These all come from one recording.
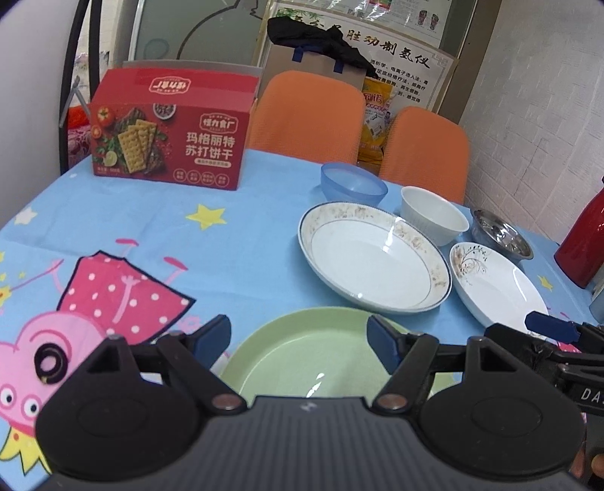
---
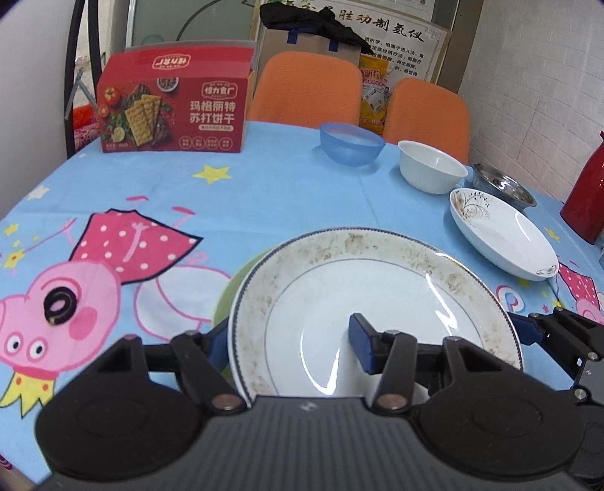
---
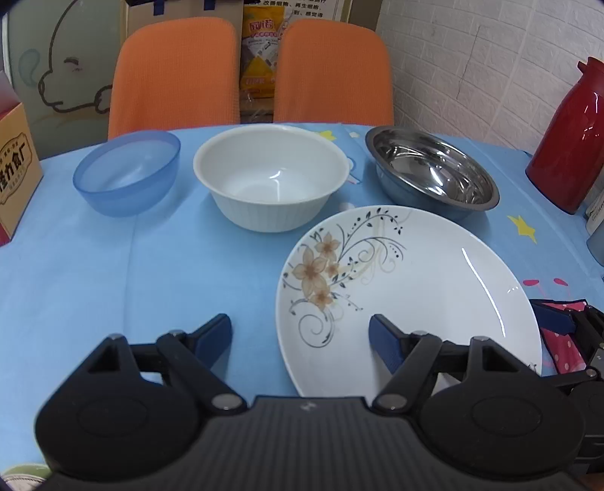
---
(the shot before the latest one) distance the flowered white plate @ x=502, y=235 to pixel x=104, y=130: 61.2 cm
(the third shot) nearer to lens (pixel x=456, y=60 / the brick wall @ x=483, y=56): the brick wall @ x=483, y=56
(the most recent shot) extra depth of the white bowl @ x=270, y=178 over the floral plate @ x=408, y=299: 6.7 cm
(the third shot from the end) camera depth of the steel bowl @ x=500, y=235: 43.0 cm
